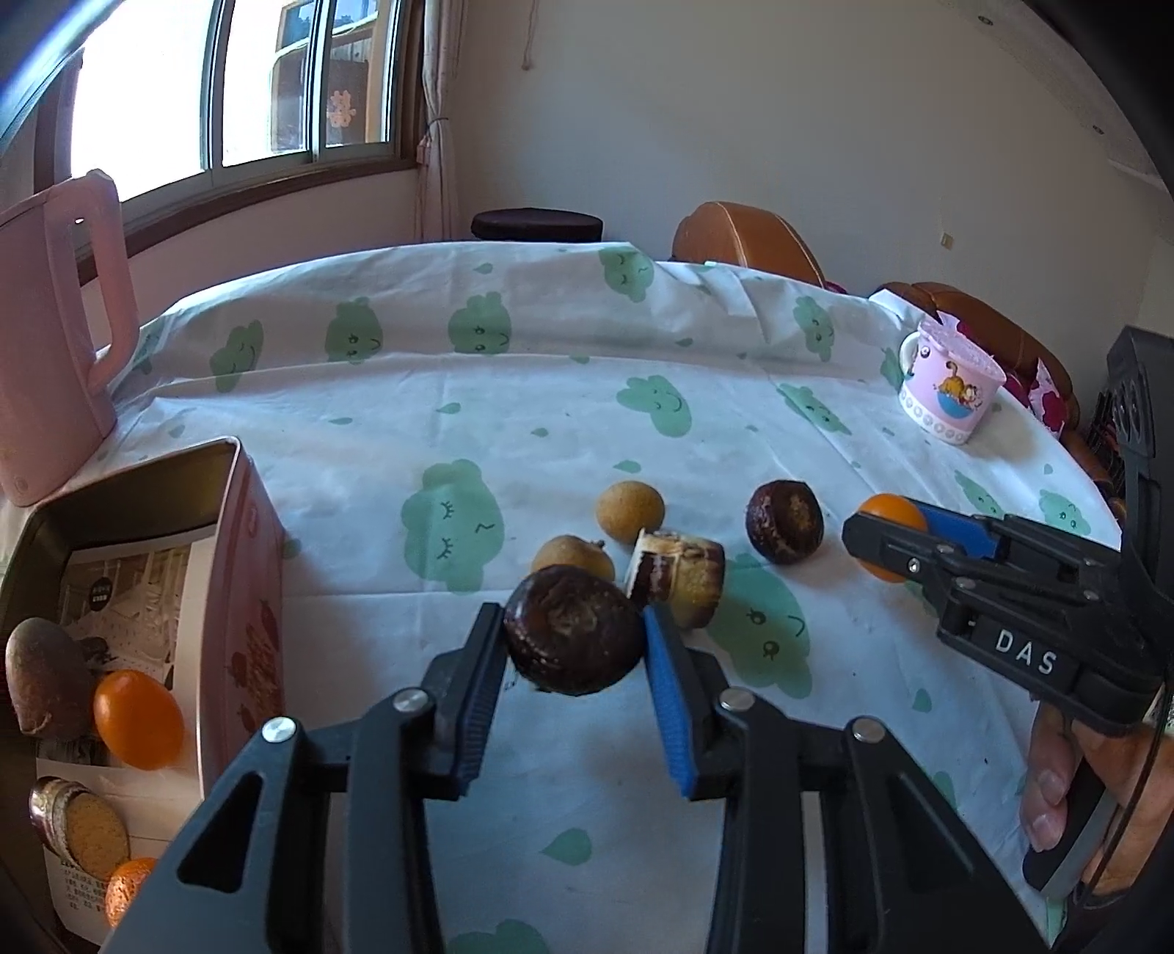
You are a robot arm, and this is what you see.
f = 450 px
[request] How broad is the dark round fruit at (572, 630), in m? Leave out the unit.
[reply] 0.035
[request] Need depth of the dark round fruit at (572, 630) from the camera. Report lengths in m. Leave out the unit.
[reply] 0.104
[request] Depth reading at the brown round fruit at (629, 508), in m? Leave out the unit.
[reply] 0.173
